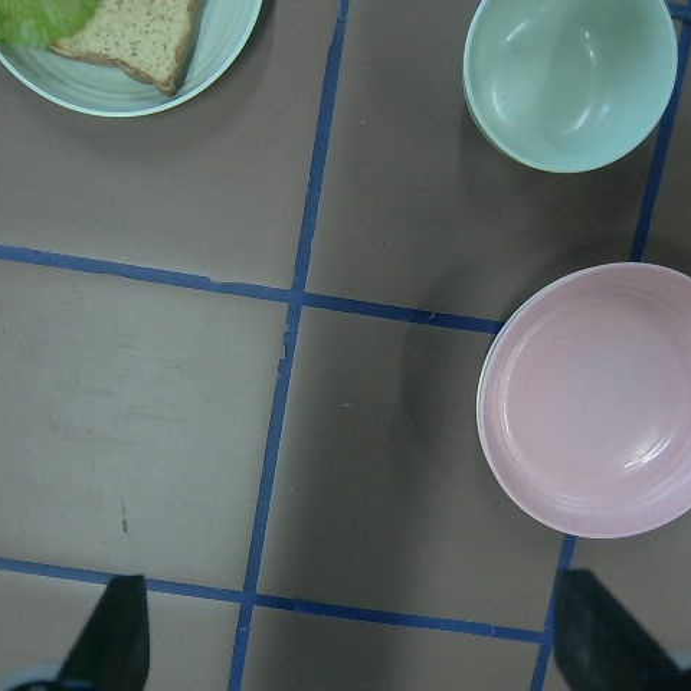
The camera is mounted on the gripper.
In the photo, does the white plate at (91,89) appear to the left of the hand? yes
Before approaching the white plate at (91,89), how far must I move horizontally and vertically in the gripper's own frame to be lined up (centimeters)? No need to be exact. It's 15 centimeters left and 20 centimeters up in the gripper's frame.
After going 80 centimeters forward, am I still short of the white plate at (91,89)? no
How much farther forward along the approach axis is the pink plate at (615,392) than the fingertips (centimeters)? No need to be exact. 34 centimeters along the approach axis.
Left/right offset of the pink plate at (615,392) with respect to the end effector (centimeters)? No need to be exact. 23 centimeters right or so.
